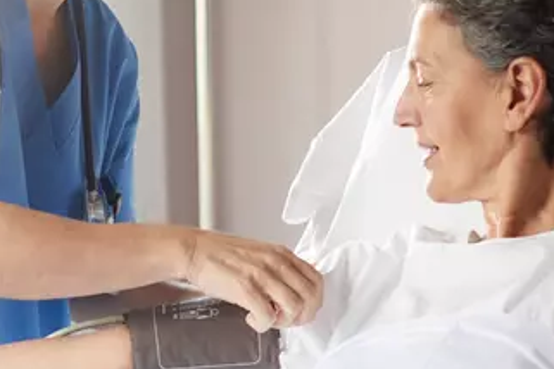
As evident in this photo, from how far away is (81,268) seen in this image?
4.77 feet

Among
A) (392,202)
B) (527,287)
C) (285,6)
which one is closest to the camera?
(527,287)

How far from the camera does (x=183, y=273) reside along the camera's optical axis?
145 cm

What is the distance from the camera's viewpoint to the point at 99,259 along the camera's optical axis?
145 cm

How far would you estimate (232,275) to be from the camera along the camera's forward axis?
141cm

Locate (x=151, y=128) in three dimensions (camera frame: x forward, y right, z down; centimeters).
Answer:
(279, -23, -10)

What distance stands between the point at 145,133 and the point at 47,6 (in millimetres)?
1057

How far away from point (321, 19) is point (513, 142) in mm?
1127

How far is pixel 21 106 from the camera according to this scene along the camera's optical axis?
170 centimetres

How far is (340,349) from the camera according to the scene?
143cm

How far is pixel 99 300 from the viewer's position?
172 centimetres

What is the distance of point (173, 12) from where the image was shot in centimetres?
282

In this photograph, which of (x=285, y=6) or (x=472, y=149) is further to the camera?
(x=285, y=6)

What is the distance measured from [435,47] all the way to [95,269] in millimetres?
393

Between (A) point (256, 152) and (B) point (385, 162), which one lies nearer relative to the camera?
(B) point (385, 162)

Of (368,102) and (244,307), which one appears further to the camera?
(368,102)

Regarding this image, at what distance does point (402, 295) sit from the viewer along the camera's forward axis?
4.75 ft

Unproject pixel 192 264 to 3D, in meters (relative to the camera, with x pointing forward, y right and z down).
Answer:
(1.44, -0.08, 0.08)

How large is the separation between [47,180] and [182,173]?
42.4 inches

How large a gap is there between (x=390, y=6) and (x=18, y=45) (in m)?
0.90

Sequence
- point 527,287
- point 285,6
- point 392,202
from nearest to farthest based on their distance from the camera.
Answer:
1. point 527,287
2. point 392,202
3. point 285,6

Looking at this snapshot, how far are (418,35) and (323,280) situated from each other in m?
0.26

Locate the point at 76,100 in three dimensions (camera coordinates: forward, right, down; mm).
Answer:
(1754, -230, -96)
